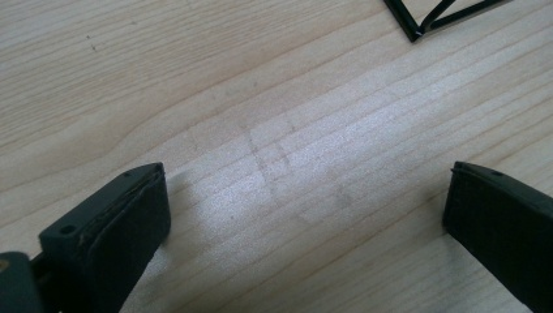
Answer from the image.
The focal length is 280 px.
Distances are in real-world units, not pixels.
Q1. Give me the direct distance from the spot at [3, 183] to the spot at [318, 224].
A1. They're about 118 mm apart.

Q2. What depth does the camera see the spot at [104, 142] at?
A2. Looks like 108 mm.

Q3. how far the spot at [104, 142] from the spot at [462, 200]
A3. approx 121 mm

Q4. which of the spot at [404, 296] and the spot at [42, 71] does the camera see from farther away
A4. It's the spot at [42, 71].

Q5. depth from camera for the spot at [318, 224]
A5. I'd say 99 mm.

Q6. Depth to the spot at [3, 183], please.
A6. Close to 105 mm.

Q7. I need to know if the spot at [279, 97] is closer than 50 mm to the camera.
A7. no

Q8. Please determine how far apart the spot at [279, 97] and the spot at [404, 296] are.
A8. 83 mm

